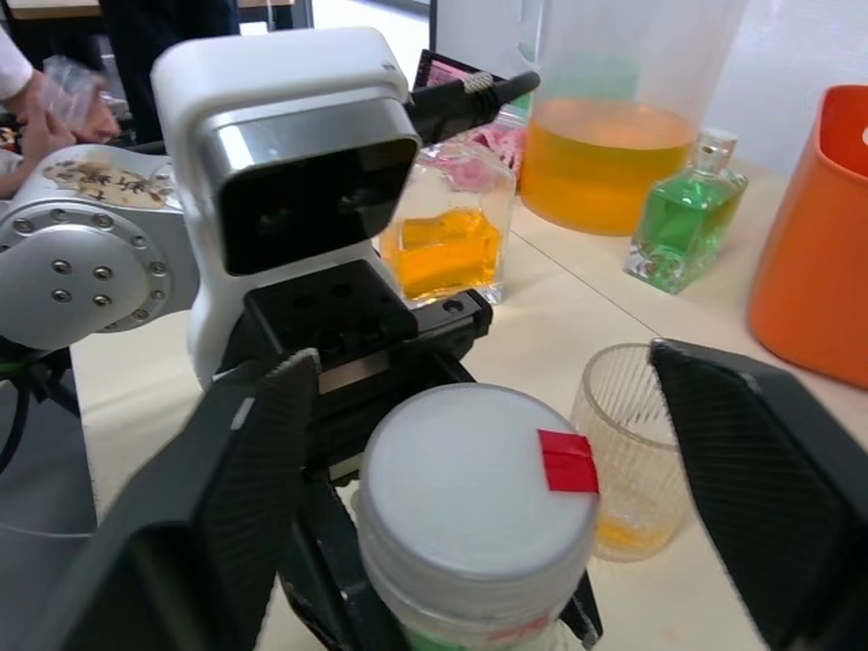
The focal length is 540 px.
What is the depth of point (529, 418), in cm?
10.4
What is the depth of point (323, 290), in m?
0.14
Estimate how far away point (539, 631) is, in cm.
9.2
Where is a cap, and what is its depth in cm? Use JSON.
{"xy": [479, 479], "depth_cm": 9.4}
